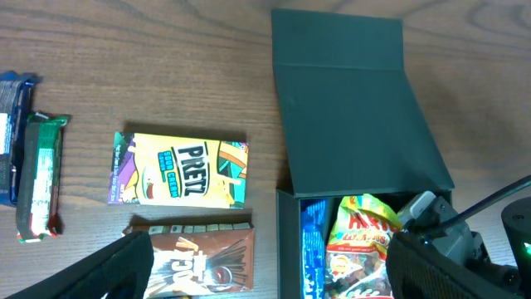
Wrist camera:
With respect to the fingers, the blue snack pack at (17,84) is located on the left.
Ignoring sideways offset, the blue snack pack at (17,84) is ahead of the fingertips along the gripper's pointing direction by 21.2 cm.
